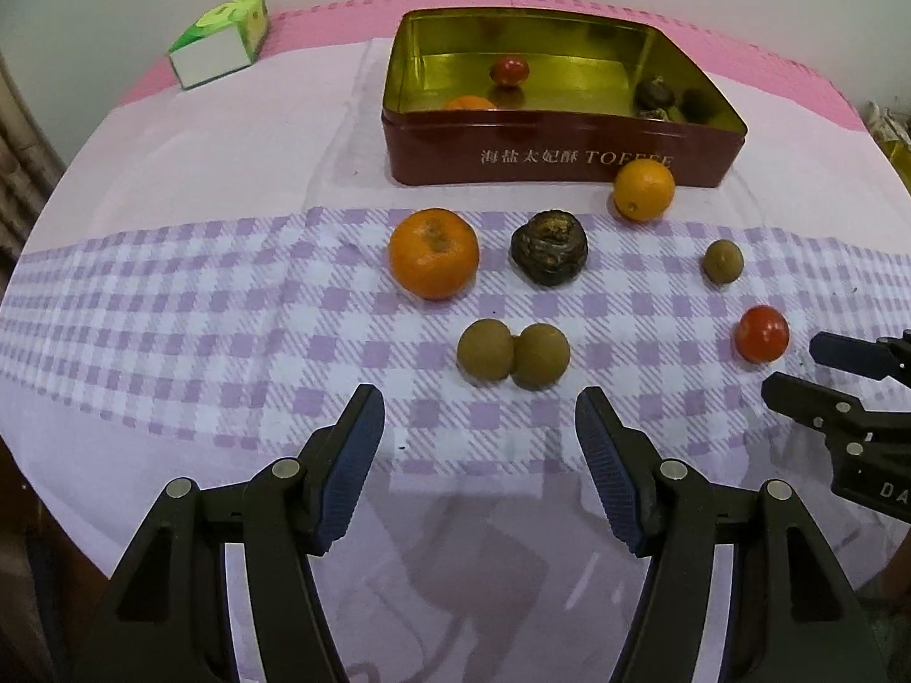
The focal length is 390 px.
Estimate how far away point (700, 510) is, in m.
0.059
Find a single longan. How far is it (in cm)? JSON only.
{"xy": [723, 260], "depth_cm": 18.1}
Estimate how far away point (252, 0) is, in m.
0.305
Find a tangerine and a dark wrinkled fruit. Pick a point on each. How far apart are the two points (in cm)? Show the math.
Tangerine: pixel (434, 254), depth ≈ 16.3 cm
Dark wrinkled fruit: pixel (549, 247), depth ≈ 17.8 cm
Difference across the image ≈ 5.2 cm
Depth difference = 17.8 - 16.3 = 1.5 cm
Straight-line distance = √(difference across the image² + depth difference²) = √(5.2² + 1.5²) = 5.4 cm
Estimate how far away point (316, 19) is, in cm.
37.2
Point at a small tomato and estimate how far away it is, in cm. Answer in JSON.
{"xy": [509, 71], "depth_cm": 26.1}
